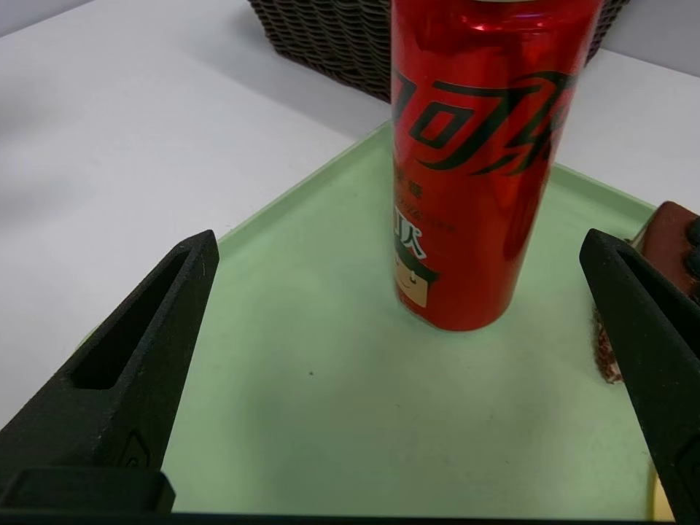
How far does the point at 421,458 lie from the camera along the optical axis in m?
0.186

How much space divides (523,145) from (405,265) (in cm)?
7.6

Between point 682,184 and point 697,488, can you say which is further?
point 682,184

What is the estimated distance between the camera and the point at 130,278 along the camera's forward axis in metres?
0.262

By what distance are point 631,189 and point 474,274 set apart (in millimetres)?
149

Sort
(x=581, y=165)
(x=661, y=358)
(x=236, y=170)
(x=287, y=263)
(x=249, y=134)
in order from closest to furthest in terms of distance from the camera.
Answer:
(x=661, y=358)
(x=287, y=263)
(x=581, y=165)
(x=236, y=170)
(x=249, y=134)

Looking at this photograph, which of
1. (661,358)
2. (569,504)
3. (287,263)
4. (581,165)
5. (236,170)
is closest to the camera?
(661,358)

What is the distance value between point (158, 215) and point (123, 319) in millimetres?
221

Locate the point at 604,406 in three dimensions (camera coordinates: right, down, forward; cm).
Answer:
(10.5, 5.9, 19.1)

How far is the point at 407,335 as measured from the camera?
22.1 cm

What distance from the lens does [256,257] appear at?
0.856ft

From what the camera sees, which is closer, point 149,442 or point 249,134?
point 149,442

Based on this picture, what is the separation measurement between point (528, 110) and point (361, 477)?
0.473ft

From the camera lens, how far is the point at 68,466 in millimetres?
62

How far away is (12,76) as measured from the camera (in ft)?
1.394

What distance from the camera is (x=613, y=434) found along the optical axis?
0.184 metres

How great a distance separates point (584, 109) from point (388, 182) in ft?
0.511

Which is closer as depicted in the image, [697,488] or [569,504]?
[697,488]

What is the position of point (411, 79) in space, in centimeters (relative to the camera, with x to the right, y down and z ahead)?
(1.7, -5.2, 13.4)

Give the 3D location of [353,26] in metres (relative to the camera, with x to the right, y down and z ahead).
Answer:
(0.002, -0.148, 0.296)

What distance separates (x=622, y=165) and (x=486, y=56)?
8.36 inches

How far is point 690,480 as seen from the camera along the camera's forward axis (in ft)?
0.244

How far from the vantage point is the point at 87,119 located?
36.8 cm
